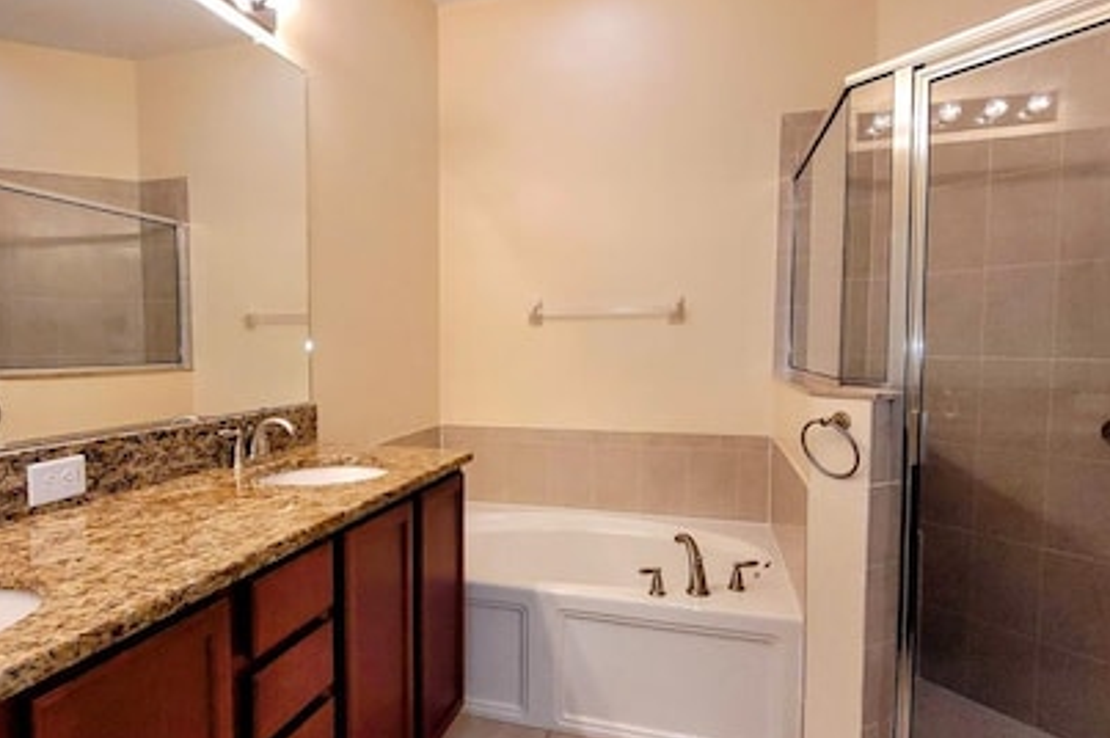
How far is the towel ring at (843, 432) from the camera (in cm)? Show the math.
Endpoints: (836, 410), (836, 480)
Physical size ≈ 18.4 cm
Size in pixels = 480 − 410 = 70 px
Focal length ≈ 690 px
Depth = focal length × physical size ÷ size in pixels = 690 × 18.4 ÷ 70 = 181.4 cm
